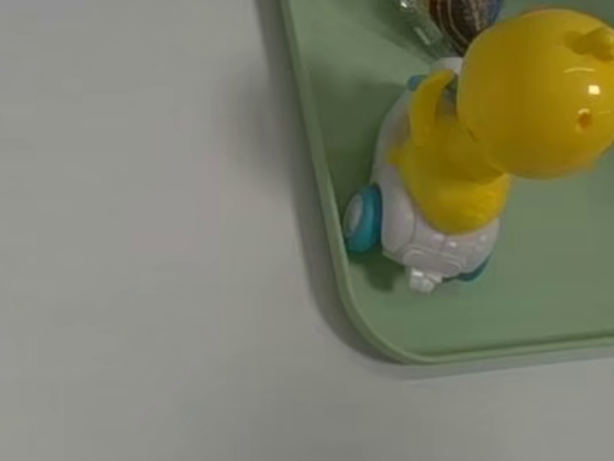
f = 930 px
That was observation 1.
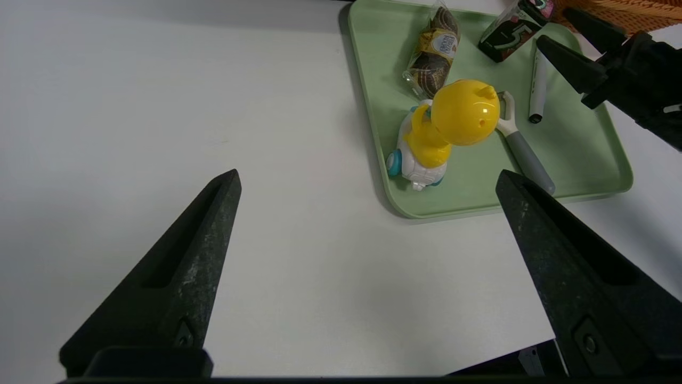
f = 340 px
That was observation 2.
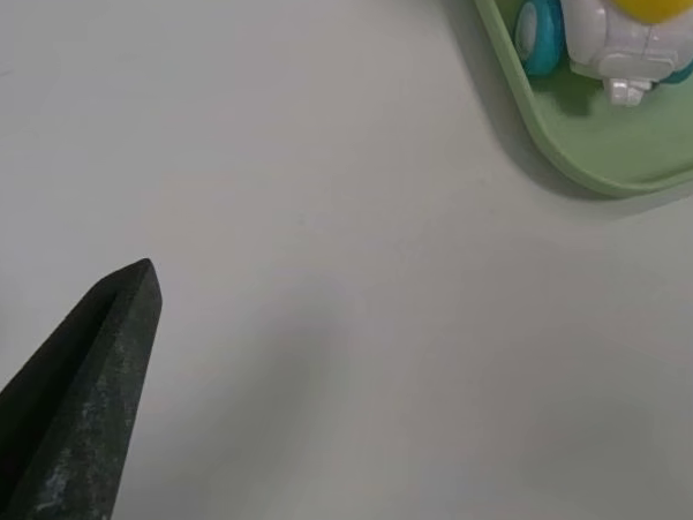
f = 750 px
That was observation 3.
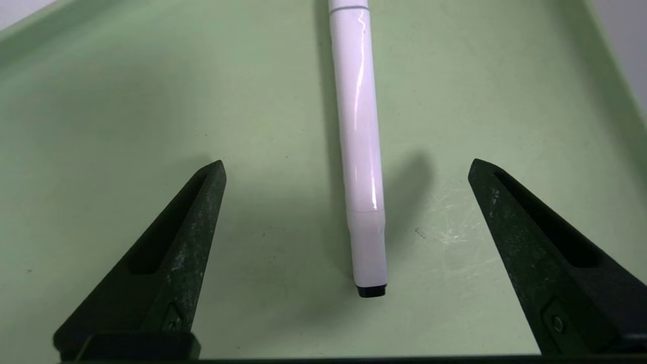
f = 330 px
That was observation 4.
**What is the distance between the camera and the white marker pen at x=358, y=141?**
Its depth is about 13.1 centimeters.

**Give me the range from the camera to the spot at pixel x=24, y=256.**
Roughly 13.5 centimeters from the viewpoint.

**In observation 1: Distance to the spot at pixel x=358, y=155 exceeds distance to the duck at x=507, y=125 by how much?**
Something like 9.4 centimeters.

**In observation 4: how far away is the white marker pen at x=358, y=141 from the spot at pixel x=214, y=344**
Approximately 10.8 centimeters.

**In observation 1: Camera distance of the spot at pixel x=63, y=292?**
The camera is 31.9 centimeters from the spot at pixel x=63, y=292.

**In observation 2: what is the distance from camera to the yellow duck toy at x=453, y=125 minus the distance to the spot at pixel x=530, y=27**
Estimated -13.4 centimeters.

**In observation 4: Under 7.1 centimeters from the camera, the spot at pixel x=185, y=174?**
No.

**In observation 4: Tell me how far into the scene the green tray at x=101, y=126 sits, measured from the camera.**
Approximately 13.5 centimeters.

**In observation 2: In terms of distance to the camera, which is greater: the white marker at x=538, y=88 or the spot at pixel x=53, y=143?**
the white marker at x=538, y=88

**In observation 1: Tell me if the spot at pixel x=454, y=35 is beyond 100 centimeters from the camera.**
No.

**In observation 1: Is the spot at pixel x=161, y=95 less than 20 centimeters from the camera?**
No.

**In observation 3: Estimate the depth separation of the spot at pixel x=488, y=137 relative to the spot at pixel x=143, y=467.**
Looks like 4.0 centimeters.

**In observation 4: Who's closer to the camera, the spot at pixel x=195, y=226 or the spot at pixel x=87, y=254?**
The spot at pixel x=195, y=226 is closer to the camera.

